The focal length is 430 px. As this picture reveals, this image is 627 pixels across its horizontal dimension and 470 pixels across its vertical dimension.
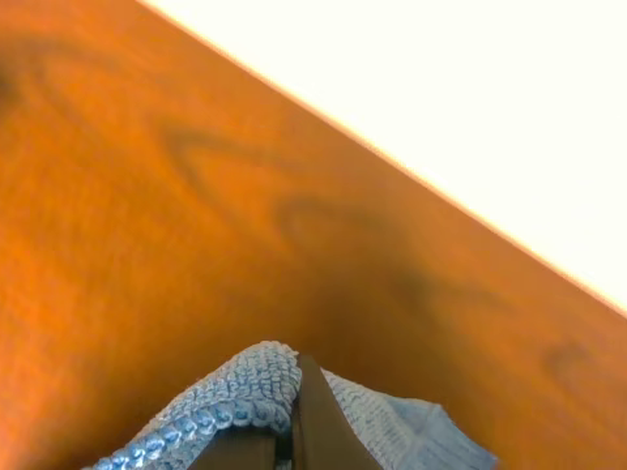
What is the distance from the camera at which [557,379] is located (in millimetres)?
339

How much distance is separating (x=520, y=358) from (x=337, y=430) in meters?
0.316

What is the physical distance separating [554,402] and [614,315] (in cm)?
12.6

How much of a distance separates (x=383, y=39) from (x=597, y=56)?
13.7cm

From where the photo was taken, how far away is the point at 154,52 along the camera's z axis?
12.21 inches

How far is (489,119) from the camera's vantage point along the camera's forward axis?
33.6 centimetres

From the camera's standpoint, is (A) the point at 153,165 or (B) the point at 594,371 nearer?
(A) the point at 153,165

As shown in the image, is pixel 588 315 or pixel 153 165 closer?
pixel 153 165

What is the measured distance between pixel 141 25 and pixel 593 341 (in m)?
0.448

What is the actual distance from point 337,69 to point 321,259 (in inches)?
6.13

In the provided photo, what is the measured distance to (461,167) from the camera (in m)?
0.372

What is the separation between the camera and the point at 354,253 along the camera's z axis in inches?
12.19

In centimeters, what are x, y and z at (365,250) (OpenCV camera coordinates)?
(3.7, 1.1, 31.5)

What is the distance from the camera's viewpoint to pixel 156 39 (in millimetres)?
316

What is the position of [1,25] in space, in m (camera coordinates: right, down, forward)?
(-0.211, -0.142, 0.267)

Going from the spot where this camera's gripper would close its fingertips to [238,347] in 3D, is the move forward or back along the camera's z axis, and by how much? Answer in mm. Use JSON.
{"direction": "forward", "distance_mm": 152}

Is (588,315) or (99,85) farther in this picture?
(588,315)

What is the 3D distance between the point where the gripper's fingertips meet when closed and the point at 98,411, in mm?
157

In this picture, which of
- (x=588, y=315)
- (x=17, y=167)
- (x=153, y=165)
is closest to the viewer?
(x=17, y=167)

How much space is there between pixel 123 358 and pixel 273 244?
0.116 meters

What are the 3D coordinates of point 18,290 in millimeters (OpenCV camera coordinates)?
(-156, 29, 210)

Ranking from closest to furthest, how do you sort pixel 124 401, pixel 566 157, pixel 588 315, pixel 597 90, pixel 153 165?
1. pixel 124 401
2. pixel 153 165
3. pixel 597 90
4. pixel 566 157
5. pixel 588 315

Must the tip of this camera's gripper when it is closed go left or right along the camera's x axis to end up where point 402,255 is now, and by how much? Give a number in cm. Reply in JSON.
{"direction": "right", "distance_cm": 7.5}

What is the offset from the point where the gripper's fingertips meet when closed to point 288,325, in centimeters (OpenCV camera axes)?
(-0.8, 2.2, 17.1)

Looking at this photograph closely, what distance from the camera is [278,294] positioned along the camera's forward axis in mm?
271

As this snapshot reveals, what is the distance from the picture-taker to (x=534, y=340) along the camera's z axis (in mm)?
346

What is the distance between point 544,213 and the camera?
1.253 feet
